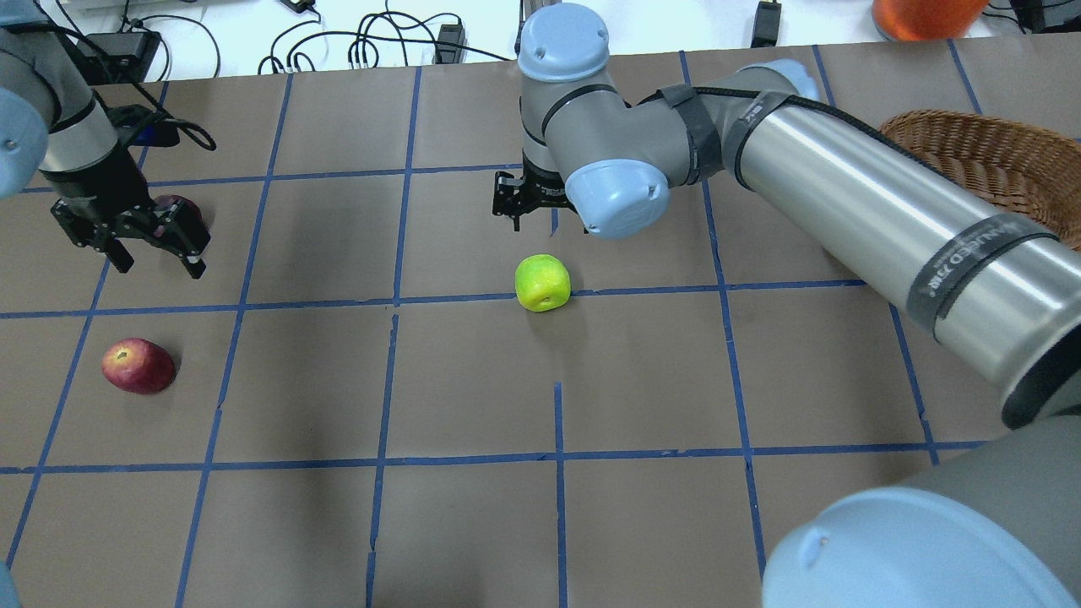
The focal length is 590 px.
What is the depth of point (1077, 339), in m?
0.256
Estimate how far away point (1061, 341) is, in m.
0.260
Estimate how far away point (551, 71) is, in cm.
48.5
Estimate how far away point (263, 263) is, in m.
0.939
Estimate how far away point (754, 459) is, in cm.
77.1
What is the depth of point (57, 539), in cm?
77.5
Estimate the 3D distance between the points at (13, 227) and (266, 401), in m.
0.585
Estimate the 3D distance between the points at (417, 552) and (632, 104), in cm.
78.8
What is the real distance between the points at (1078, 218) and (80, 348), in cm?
149.5
